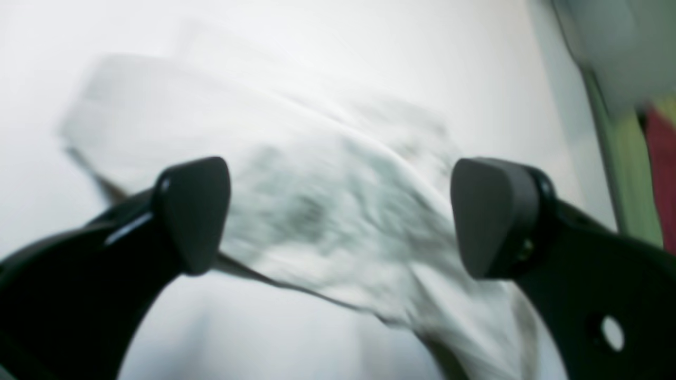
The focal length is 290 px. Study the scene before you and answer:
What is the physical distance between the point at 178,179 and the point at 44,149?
0.19 metres

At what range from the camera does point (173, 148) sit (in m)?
0.21

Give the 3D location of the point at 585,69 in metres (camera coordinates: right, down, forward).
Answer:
(0.445, -0.227, 0.520)

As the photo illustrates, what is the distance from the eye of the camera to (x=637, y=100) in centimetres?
47.7

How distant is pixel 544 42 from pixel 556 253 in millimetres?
575

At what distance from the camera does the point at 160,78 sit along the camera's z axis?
0.21 metres

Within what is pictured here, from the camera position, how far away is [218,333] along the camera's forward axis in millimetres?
191

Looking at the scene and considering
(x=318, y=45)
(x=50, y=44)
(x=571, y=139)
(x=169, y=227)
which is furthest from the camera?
(x=571, y=139)

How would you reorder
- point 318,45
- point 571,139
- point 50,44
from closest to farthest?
point 50,44
point 318,45
point 571,139

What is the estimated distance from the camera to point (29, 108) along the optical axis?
0.594 feet

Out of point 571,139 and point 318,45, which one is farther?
point 571,139

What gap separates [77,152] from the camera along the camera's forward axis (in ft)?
0.61

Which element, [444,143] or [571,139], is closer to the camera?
[444,143]

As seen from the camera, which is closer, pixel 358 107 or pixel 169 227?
pixel 169 227

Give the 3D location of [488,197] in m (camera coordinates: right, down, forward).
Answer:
(0.038, 0.001, 0.075)

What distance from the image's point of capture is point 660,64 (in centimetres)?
44.6

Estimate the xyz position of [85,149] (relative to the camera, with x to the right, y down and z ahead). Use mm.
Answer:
(-171, -29, 188)

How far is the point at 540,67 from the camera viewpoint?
45.3cm

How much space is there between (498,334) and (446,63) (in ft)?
1.02

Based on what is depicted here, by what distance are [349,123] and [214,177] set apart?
20.2 cm

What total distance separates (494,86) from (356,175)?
0.27m

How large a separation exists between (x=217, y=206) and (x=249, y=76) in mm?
194

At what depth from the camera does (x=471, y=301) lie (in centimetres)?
26.6
